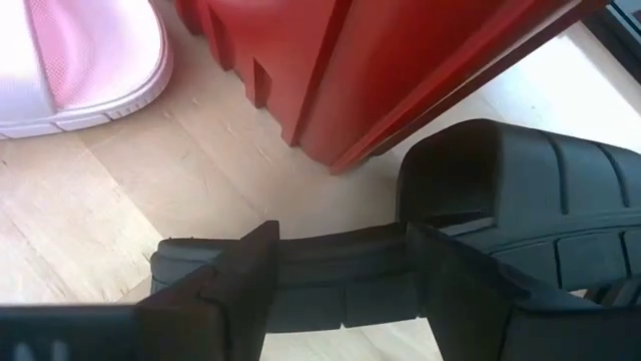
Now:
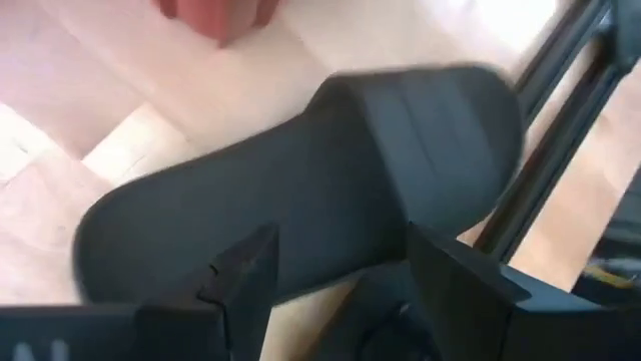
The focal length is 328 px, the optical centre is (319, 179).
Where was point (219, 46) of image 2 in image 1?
[332, 173]
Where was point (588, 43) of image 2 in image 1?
out of view
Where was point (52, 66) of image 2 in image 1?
[187, 185]
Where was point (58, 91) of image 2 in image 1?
[187, 207]
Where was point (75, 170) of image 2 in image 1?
hidden
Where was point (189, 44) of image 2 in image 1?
[306, 169]
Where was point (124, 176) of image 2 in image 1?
hidden
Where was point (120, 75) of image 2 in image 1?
[242, 195]
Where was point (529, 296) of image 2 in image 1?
on the gripper
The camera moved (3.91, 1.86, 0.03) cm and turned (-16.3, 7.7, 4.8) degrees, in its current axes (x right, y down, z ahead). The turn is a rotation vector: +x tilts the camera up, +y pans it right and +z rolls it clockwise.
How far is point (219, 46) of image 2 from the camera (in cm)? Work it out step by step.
Match in image 1: (332, 173)
Lens distortion: small
With the camera's turn undone = (332, 173) rotated by (16.3, -7.7, -4.8) degrees = (282, 77)
Disparity in x = 282 - 219 = 63 px
Pixels from centre = 282 - 319 = -37 px
Depth = (focal length * move right - pixels from centre * move ahead) / disparity = (328 * 3.91 - (-37) * 0.03) / 63 = (1282.48 - (-1.11)) / 63 = 1283.59 / 63 = 20.4 cm
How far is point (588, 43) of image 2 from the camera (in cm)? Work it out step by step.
Match in image 1: out of view, so can't triangulate
Depth by eye ~ 29.9 cm
